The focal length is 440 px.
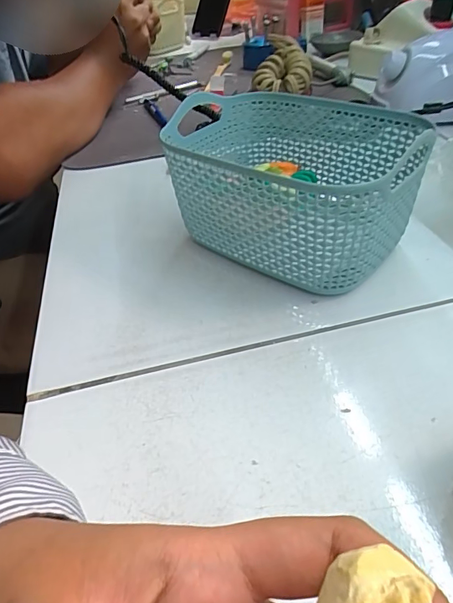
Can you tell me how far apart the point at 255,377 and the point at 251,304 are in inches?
2.28

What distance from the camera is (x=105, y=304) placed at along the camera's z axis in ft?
0.997

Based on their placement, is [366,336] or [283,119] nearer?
[366,336]

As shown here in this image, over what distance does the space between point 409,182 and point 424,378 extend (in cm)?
11.3

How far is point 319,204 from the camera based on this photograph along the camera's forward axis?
9.02 inches

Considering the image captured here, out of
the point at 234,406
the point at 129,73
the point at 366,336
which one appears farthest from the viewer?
the point at 129,73

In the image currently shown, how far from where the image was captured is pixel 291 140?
0.341 meters

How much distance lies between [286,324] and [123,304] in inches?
4.50

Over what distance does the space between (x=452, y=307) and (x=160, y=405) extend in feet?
0.600

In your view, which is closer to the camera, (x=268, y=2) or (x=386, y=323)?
(x=386, y=323)

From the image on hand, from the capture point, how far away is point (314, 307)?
10.94 inches

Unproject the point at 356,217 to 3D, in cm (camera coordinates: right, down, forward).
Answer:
(7.0, -4.5, 23.2)

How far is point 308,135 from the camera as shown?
0.333m

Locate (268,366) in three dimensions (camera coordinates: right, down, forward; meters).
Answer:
(0.023, 0.037, 0.244)

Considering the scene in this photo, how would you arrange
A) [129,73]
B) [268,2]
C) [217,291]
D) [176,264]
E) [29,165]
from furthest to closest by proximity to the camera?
[268,2] → [129,73] → [29,165] → [176,264] → [217,291]

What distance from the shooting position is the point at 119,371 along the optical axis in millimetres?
252

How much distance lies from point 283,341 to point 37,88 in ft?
1.305

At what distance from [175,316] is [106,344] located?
0.047m

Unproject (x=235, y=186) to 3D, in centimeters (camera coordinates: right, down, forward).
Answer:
(0.5, -6.8, 25.7)

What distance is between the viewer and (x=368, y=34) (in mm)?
576

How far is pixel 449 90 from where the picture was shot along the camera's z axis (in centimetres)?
44.7

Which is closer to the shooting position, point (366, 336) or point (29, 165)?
point (366, 336)

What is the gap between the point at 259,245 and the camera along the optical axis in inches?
10.98
